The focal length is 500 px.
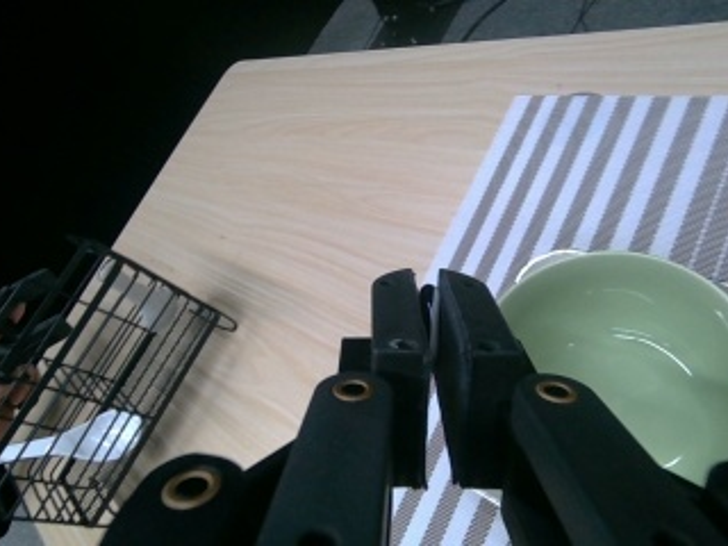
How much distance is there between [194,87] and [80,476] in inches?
43.13

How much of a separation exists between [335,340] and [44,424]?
41.0cm

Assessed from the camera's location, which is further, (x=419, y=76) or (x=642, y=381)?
(x=419, y=76)

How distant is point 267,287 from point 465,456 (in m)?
0.40

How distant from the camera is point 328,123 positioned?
1.741 feet

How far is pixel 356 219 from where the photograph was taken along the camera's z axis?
1.449 feet

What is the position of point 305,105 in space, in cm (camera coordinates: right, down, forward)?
(-6.7, -19.4, 57.3)

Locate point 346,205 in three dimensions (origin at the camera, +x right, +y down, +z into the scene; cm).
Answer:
(-1.5, -6.2, 45.6)

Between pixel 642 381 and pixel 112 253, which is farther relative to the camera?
pixel 112 253

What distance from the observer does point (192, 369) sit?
47.3cm

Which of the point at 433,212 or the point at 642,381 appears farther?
the point at 433,212

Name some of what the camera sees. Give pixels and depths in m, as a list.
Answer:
- green bowl (631,351): 0.256 m

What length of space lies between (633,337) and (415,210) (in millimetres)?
201

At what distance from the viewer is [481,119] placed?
412 mm

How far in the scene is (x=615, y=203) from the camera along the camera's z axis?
1.035 feet

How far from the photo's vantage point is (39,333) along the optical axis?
0.47 metres

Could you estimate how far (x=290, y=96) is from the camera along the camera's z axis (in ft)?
1.98

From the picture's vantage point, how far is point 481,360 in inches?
2.96
